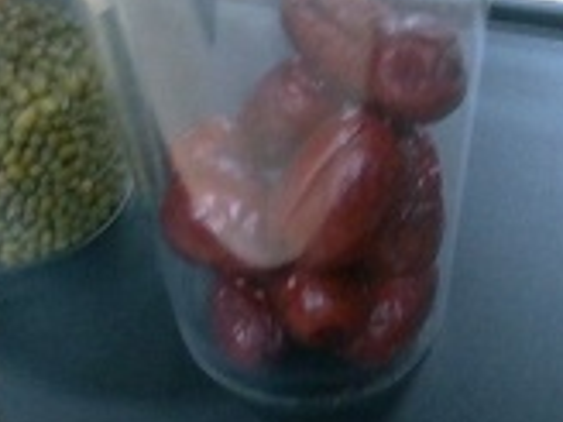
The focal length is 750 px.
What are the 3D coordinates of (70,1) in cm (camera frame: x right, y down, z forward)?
(-4.5, -4.4, 16.1)

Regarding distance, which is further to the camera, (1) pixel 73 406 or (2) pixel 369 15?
(1) pixel 73 406

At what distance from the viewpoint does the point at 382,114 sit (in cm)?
12.0

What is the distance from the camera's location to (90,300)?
18.5 cm

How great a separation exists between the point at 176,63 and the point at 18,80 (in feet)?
0.214

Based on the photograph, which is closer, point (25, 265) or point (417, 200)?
point (417, 200)

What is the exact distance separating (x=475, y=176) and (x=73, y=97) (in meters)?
0.107

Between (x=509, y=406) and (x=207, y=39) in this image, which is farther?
(x=509, y=406)

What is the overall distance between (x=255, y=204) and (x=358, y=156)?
19mm

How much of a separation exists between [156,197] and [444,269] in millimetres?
65

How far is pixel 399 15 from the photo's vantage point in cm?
11.0

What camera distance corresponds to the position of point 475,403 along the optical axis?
0.158m

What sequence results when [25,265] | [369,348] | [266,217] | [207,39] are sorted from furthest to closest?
1. [25,265]
2. [369,348]
3. [266,217]
4. [207,39]

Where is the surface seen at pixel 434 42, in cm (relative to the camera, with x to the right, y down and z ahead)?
(2.3, -2.6, 11.5)

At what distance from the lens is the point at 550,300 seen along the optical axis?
0.174 meters

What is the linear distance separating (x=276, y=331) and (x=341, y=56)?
0.198ft

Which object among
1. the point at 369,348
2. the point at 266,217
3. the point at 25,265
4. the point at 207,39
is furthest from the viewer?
the point at 25,265

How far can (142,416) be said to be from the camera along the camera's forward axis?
16.1 cm

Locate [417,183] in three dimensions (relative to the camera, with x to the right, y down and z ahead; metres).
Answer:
(0.024, -0.005, 0.132)

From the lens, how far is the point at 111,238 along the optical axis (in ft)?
0.651

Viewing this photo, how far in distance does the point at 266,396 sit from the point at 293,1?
0.090 metres

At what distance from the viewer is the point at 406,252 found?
14.0 cm

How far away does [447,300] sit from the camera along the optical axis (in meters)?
0.176
